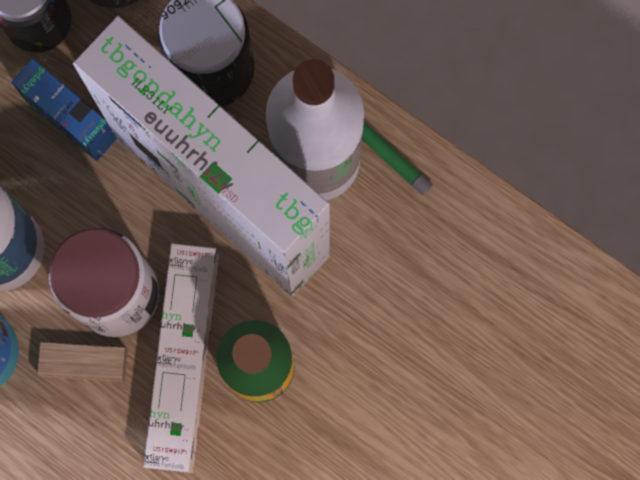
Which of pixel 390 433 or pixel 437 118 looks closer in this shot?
pixel 390 433

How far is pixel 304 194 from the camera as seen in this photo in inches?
50.94

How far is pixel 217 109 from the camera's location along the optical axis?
51.30 inches

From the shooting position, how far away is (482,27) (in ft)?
7.574

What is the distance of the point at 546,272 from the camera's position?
5.158ft

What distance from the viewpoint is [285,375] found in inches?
57.35

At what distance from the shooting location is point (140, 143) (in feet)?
4.721

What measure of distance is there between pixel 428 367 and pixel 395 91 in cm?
79.4

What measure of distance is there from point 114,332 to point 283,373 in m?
0.161

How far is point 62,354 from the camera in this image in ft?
5.060

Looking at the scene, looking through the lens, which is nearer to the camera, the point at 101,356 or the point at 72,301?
the point at 72,301

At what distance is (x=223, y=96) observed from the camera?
5.090ft

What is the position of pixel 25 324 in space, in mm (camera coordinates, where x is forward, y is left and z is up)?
(1568, 254, -73)

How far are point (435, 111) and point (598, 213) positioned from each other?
24.1cm

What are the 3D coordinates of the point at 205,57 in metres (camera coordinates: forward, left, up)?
(1.461, 0.092, 0.147)

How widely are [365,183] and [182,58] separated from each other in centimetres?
21.7

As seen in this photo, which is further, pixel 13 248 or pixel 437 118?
pixel 437 118
